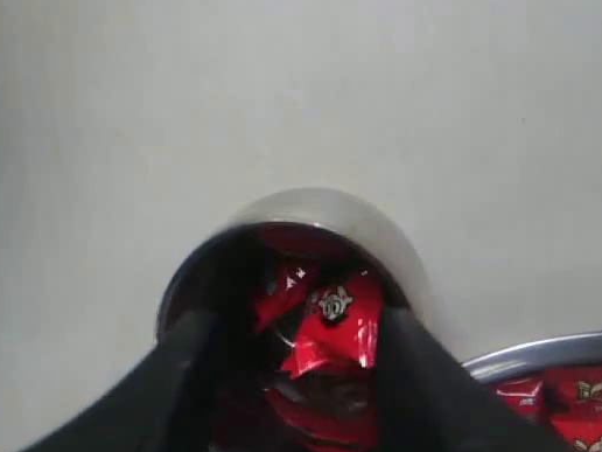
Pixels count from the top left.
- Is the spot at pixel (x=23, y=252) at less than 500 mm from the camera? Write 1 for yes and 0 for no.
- 1
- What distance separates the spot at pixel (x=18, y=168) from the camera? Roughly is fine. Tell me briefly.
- Close to 235 mm.
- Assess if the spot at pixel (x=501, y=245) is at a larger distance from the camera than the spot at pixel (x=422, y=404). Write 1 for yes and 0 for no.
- 1
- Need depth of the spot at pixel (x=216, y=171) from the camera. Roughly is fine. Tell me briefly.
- Approximately 222 mm.
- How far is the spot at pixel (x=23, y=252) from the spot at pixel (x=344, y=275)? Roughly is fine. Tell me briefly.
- I'd say 145 mm.
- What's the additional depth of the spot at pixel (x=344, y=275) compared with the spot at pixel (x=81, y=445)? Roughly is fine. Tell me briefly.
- The spot at pixel (x=344, y=275) is farther by 99 mm.
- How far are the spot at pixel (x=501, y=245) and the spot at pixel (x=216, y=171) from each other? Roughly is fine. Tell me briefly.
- About 109 mm, straight-line.
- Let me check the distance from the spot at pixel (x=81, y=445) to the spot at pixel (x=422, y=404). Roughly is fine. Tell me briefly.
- roughly 47 mm
